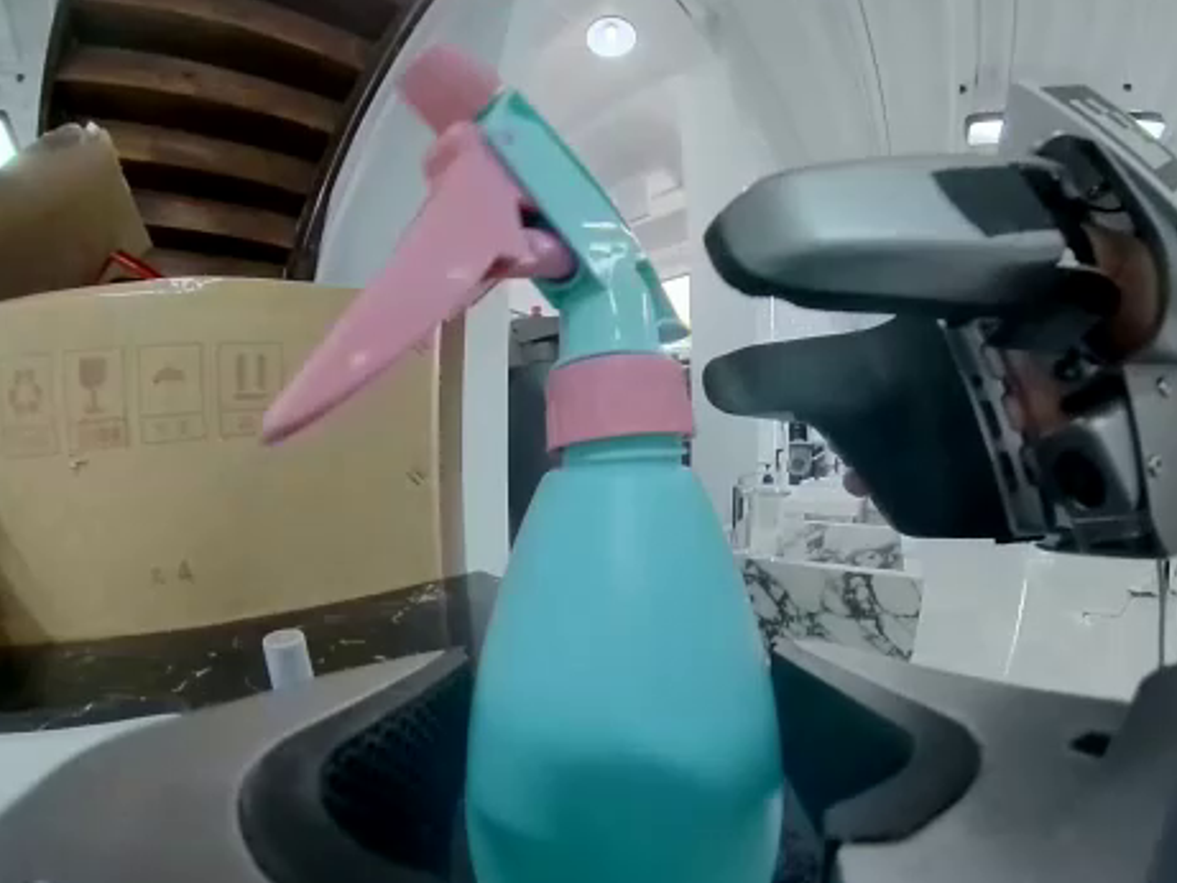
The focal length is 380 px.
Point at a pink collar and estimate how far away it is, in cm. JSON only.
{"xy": [616, 404], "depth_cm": 6.7}
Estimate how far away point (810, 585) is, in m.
0.57
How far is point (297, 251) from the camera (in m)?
1.28
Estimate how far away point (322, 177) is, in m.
1.11
